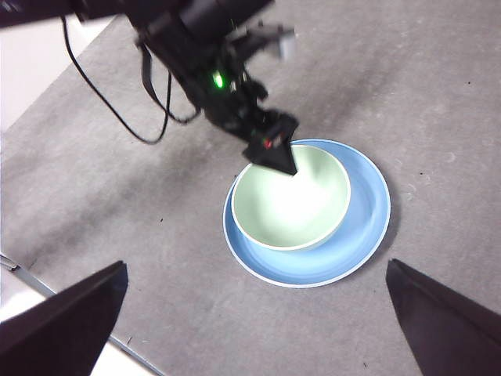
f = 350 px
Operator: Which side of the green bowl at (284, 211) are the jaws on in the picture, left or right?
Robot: left
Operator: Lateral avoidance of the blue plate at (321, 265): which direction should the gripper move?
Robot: left
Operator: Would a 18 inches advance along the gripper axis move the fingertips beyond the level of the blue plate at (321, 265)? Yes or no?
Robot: Yes.
